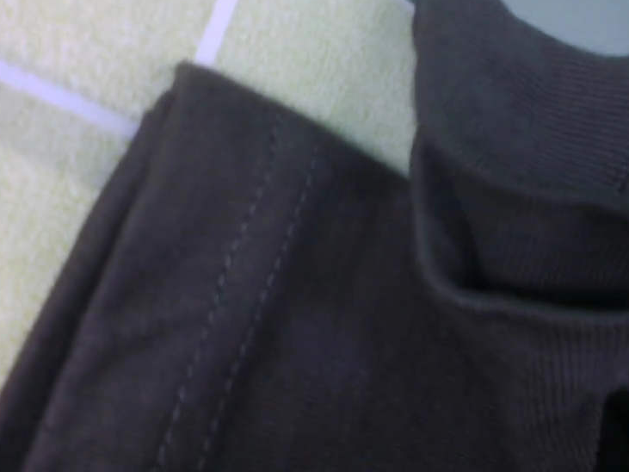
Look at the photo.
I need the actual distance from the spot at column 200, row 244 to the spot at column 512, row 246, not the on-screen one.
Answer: Approx. 4cm.
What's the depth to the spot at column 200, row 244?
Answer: Approx. 10cm.
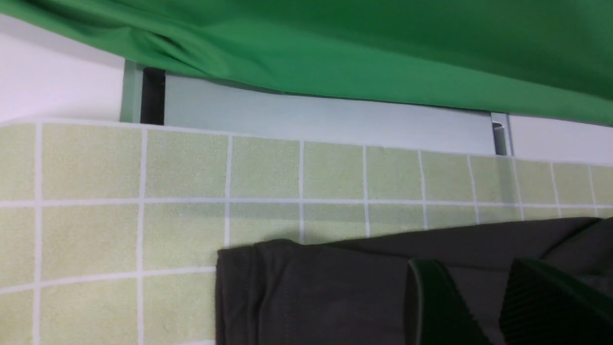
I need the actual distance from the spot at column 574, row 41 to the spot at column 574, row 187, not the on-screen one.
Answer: Approx. 14cm.
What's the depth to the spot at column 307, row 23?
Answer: Approx. 27cm.
